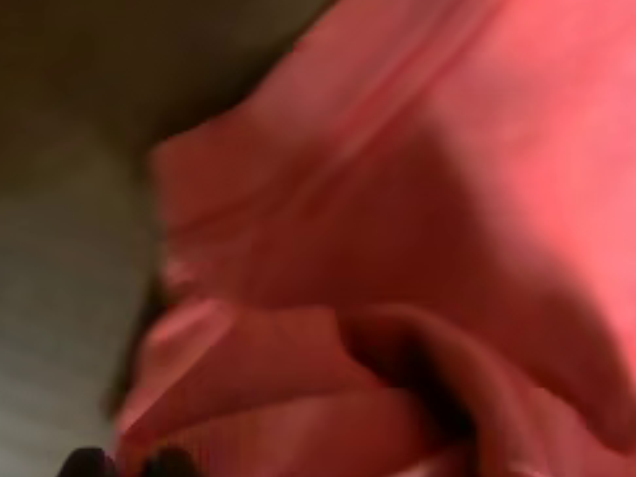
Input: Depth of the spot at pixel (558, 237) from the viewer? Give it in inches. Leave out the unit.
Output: 6.9
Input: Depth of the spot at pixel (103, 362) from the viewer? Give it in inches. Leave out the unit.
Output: 5.6
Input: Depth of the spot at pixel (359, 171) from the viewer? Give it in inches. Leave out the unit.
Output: 6.0
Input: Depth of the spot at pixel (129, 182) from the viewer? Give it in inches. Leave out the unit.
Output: 5.3
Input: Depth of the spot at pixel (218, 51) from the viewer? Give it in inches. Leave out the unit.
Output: 5.4
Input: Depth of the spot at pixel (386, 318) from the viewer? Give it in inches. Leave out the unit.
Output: 6.1
